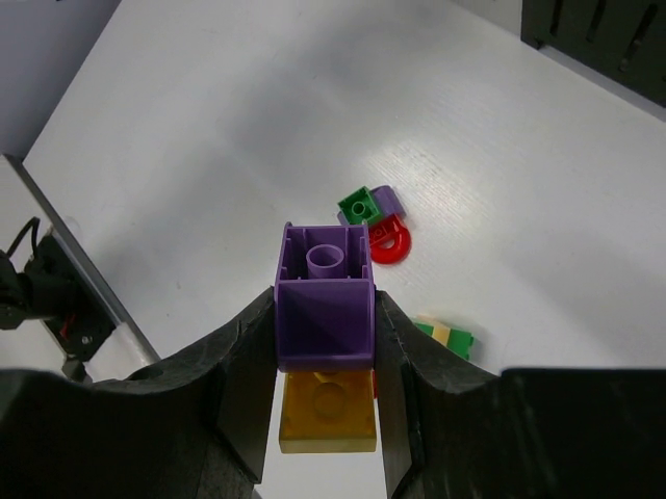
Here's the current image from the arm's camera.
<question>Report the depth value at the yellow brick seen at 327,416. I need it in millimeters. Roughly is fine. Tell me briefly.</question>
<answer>136 mm, roughly.</answer>
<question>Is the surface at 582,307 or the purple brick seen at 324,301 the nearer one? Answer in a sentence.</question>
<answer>It looks like the purple brick seen at 324,301 is nearer.</answer>
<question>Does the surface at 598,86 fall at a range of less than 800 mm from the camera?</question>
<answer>Yes</answer>
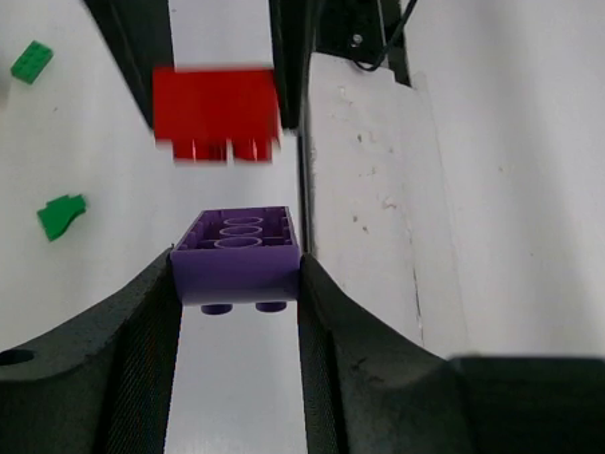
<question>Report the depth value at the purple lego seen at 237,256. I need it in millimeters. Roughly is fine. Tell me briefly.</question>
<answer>129 mm, roughly.</answer>
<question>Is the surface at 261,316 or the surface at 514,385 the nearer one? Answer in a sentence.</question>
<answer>It looks like the surface at 514,385 is nearer.</answer>
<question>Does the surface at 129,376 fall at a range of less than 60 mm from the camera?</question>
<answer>No</answer>
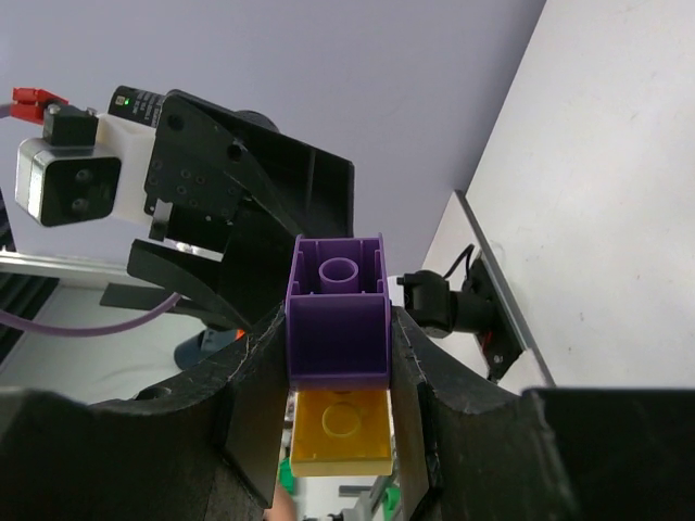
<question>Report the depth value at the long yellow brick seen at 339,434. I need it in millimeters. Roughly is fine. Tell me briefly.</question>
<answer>136 mm, roughly.</answer>
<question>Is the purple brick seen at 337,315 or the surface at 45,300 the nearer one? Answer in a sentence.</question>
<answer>It looks like the purple brick seen at 337,315 is nearer.</answer>
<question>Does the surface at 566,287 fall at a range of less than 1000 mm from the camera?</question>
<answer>Yes</answer>
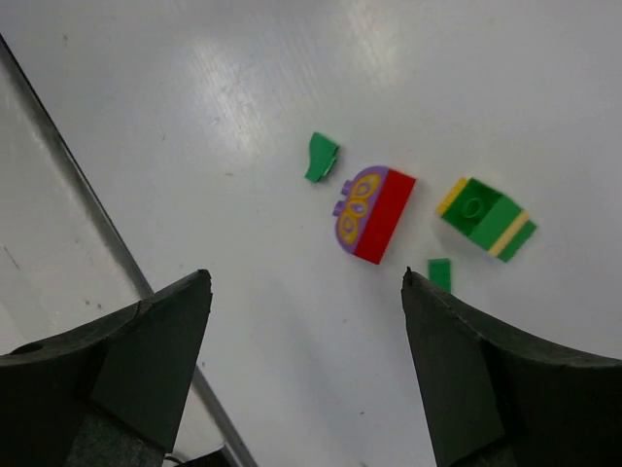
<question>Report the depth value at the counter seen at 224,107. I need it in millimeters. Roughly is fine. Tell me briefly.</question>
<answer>283 mm, roughly.</answer>
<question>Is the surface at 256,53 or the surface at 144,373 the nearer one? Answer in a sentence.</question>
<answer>It looks like the surface at 144,373 is nearer.</answer>
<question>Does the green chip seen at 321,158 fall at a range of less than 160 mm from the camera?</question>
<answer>No</answer>
